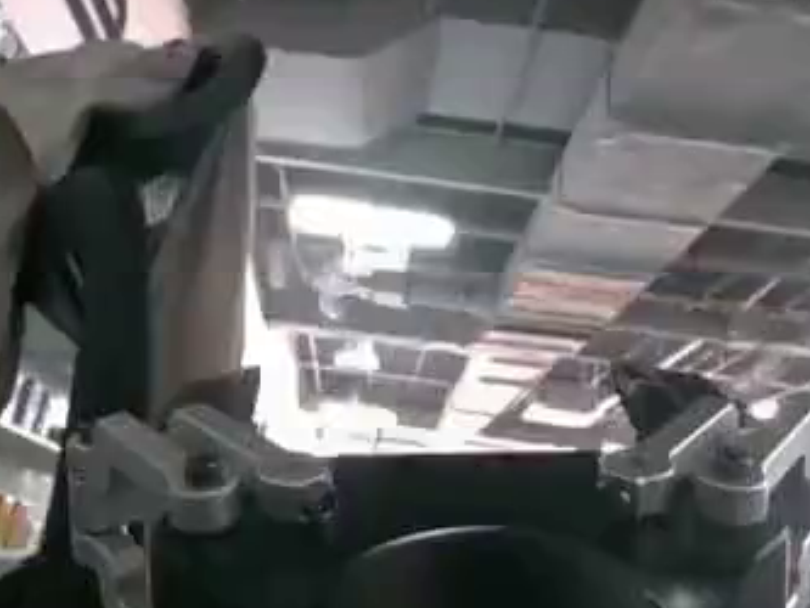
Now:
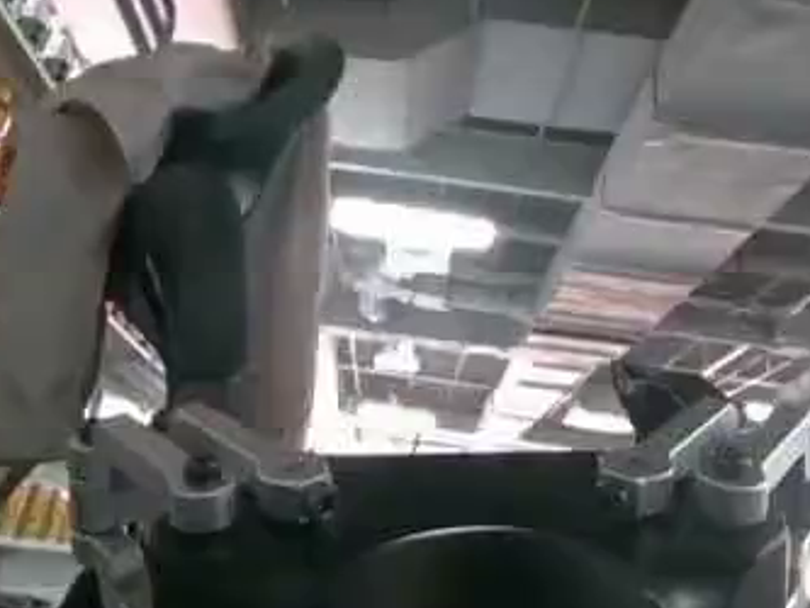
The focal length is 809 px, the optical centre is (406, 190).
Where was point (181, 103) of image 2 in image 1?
[95, 102]
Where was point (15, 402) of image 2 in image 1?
out of view
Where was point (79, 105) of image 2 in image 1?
out of view
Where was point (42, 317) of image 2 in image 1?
out of view
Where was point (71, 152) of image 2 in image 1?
out of view
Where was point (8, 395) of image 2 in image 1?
out of view
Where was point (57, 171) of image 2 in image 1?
out of view
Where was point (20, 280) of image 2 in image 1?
out of view
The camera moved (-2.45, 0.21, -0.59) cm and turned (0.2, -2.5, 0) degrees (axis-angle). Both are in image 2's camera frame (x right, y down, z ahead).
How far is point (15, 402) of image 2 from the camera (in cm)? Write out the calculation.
Match in image 1: out of view, so can't triangulate
Depth by eye ≈ 40.3 cm
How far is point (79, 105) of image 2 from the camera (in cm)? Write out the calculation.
Match in image 1: out of view, so can't triangulate
Depth by eye ≈ 45.2 cm
